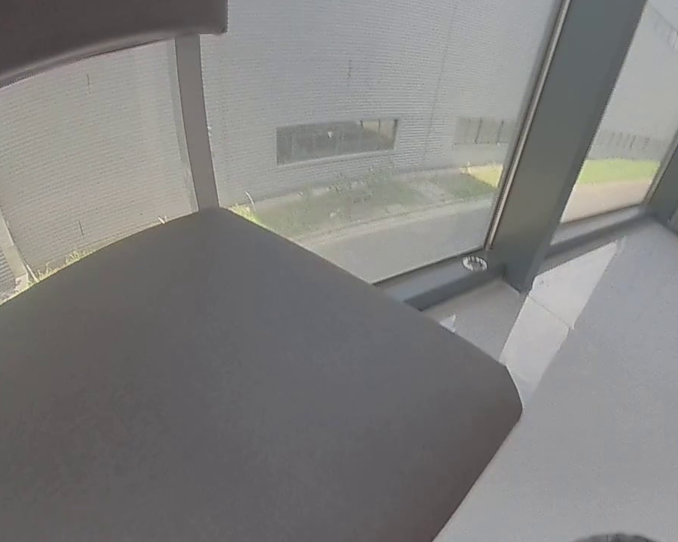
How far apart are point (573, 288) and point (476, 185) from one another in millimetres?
520

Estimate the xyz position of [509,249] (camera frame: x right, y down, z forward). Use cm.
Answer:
(48.4, -7.9, 106.7)

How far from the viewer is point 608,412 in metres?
0.713

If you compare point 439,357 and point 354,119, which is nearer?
point 439,357

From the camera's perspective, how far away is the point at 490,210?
1080 mm

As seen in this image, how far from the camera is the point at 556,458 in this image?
62.0 cm

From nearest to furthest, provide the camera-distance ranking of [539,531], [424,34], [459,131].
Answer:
1. [539,531]
2. [424,34]
3. [459,131]

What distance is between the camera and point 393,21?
2.101 ft

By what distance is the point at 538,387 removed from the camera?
2.551 ft

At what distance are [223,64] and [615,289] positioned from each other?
1.344 m

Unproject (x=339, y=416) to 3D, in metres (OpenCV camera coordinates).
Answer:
(-0.001, 0.078, 0.203)

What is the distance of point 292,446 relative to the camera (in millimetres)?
188

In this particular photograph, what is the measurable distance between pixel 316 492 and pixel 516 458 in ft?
2.046

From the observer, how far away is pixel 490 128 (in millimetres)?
901

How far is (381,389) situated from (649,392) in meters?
0.977

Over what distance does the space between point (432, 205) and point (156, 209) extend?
61.2 cm

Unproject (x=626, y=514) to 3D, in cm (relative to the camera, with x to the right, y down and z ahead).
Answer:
(53.8, 44.5, 50.2)

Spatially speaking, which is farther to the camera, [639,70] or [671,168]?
[671,168]

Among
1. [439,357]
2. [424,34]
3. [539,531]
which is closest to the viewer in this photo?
[439,357]

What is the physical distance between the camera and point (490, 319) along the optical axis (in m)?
0.980

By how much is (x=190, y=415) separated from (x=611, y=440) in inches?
33.44

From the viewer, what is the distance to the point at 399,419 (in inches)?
7.91

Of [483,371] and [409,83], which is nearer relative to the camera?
[483,371]
